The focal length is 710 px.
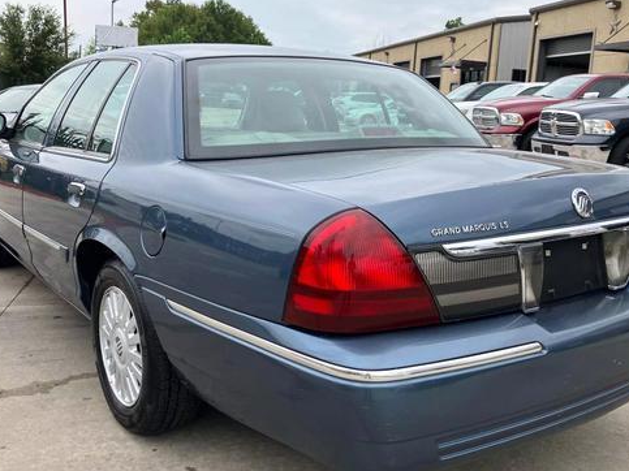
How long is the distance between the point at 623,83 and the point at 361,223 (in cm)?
1263

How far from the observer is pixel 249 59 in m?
3.08

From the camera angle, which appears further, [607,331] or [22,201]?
[22,201]

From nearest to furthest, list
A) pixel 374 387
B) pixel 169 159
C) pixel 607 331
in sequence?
pixel 374 387
pixel 607 331
pixel 169 159

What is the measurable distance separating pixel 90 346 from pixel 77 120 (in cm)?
116

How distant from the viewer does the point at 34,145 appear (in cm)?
386

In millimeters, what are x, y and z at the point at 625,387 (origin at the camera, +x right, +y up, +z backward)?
(984, -480, -2238)

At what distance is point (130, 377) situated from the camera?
8.98 ft

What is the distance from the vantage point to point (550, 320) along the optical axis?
207cm

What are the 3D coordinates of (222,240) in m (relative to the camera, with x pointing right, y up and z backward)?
(-0.27, -0.01, -2.10)

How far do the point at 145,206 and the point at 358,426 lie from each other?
114 cm

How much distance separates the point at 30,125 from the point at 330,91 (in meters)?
1.97

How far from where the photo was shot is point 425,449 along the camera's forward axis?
184 centimetres

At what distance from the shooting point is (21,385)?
322cm

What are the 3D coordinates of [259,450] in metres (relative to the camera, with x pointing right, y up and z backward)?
(-0.20, -0.80, -2.68)

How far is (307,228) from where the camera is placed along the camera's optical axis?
1.90 metres

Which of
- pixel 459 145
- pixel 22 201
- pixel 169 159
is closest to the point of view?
pixel 169 159

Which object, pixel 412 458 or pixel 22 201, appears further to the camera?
pixel 22 201

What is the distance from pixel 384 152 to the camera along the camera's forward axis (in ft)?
8.92

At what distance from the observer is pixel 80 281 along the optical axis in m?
3.10

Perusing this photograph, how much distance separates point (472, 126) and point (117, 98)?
1.62 meters

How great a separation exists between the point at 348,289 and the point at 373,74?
1772 mm

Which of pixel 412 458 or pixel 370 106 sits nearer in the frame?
pixel 412 458
